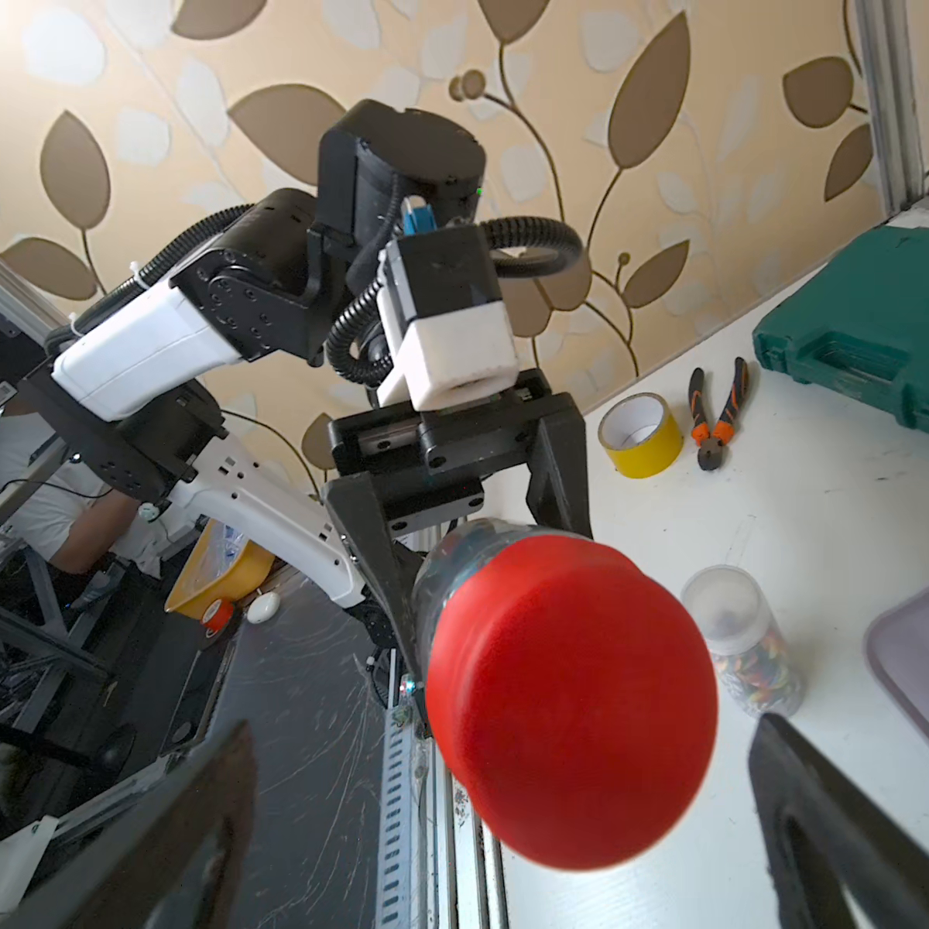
The width of the red lid is 56mm.
